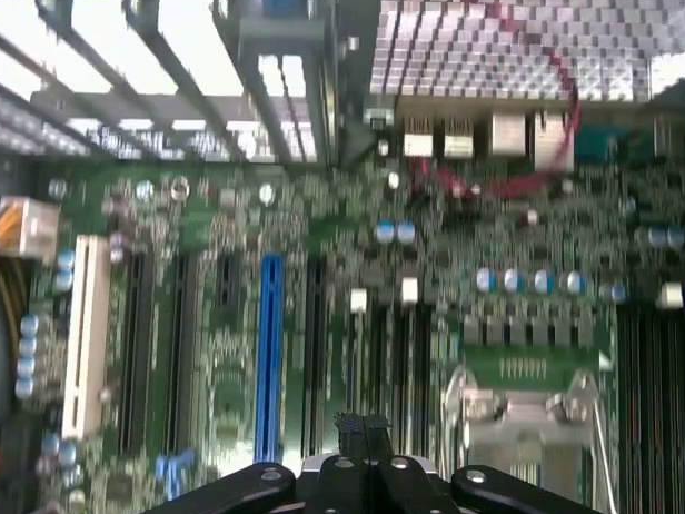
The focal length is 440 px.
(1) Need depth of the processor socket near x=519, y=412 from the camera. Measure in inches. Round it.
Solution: 8 inches or so.
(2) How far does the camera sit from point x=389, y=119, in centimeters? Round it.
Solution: I'd estimate 19 centimeters.
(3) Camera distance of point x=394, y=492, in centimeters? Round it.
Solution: I'd say 9 centimeters.
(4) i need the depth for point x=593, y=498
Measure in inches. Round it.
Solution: That's 8 inches.
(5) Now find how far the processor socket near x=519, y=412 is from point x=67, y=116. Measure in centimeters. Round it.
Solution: It comes to 22 centimeters.
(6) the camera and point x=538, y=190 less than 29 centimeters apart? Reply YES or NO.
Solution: YES
